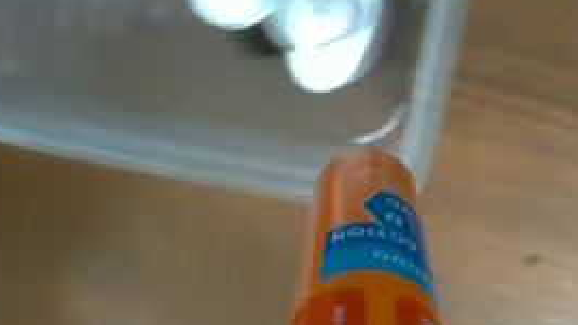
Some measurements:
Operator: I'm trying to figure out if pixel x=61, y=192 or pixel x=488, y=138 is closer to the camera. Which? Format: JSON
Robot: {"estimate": "pixel x=488, y=138"}
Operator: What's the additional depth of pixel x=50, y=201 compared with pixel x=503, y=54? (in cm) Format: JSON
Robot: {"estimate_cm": 7.1}
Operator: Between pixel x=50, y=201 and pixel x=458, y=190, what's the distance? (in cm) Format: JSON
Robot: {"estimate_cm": 24.2}
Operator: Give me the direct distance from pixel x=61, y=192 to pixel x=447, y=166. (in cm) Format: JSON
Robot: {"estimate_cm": 22.9}
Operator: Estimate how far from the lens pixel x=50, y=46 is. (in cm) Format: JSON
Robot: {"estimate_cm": 41.6}
